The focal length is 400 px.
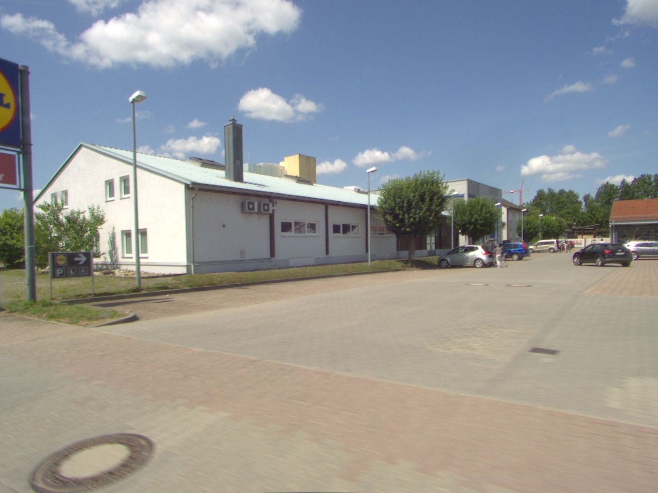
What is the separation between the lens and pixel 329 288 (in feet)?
47.6

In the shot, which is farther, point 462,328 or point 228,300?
point 228,300

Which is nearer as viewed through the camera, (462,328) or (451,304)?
(462,328)

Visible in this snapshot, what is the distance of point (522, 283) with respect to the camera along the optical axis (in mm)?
14952

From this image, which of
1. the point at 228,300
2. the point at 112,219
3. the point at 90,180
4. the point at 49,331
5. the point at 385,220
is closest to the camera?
the point at 49,331

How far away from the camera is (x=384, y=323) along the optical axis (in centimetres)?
748

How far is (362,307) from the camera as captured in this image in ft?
31.0

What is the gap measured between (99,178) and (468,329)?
2231cm

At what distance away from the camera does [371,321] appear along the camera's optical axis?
25.4 feet

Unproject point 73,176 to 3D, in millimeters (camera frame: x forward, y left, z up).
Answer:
(24362, 15847, 4173)

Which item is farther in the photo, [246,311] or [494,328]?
[246,311]

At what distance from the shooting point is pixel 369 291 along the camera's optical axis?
1319cm

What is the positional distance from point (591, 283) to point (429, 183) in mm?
14508

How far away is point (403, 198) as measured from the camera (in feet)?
89.9

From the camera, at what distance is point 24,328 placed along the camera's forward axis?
6997mm

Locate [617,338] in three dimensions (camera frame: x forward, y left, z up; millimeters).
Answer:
(6181, -4256, -1318)

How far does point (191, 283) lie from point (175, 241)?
14.6 feet

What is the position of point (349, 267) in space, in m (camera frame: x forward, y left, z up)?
(23.41, -1.17, -1.19)

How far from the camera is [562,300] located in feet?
33.0

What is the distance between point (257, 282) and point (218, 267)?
3.21 m

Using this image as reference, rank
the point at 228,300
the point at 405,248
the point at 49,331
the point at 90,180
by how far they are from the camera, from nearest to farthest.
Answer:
the point at 49,331 < the point at 228,300 < the point at 90,180 < the point at 405,248

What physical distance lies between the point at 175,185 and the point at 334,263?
429 inches

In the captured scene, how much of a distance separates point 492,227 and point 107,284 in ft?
116
